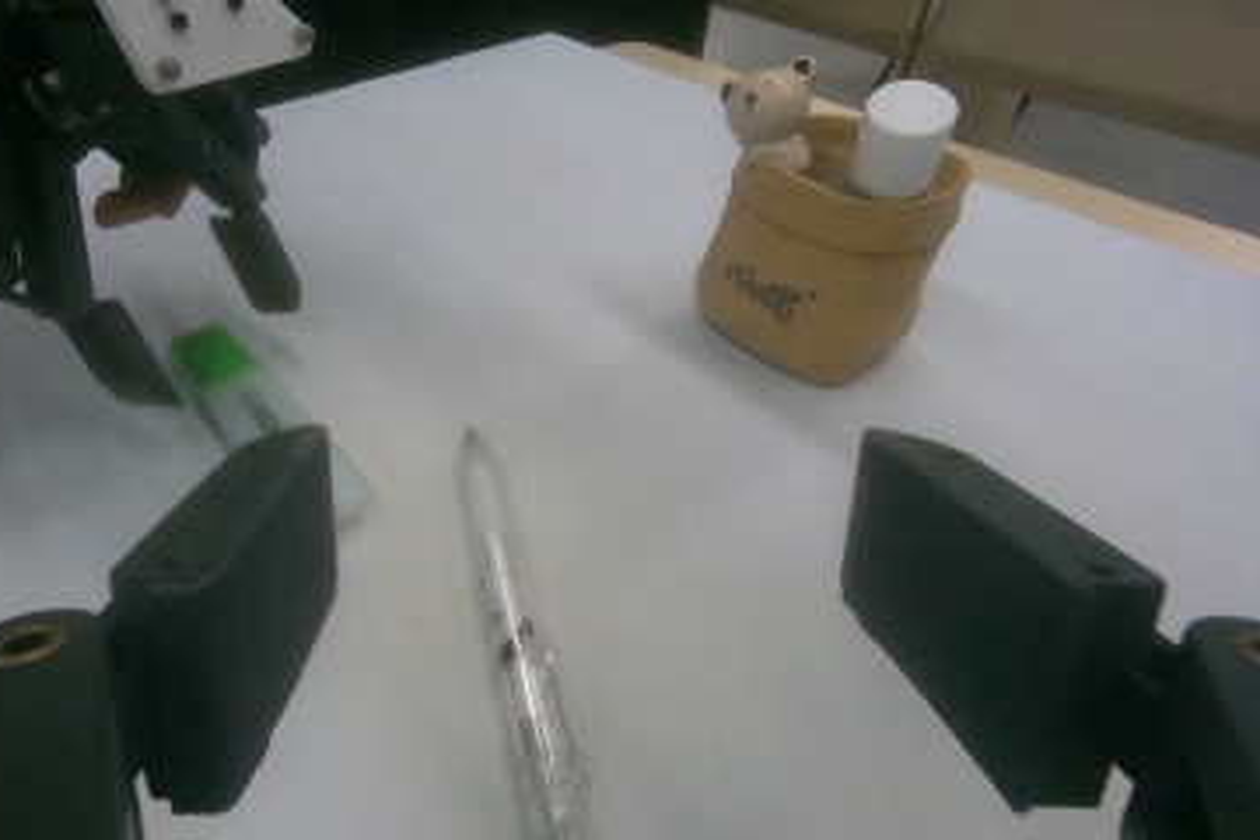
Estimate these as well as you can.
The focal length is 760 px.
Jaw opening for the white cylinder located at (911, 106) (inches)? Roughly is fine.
1 inch.

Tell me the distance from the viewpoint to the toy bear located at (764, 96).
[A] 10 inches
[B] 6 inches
[A]

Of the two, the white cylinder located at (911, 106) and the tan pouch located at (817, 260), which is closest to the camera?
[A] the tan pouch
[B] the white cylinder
[B]

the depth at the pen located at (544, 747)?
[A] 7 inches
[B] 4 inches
[A]

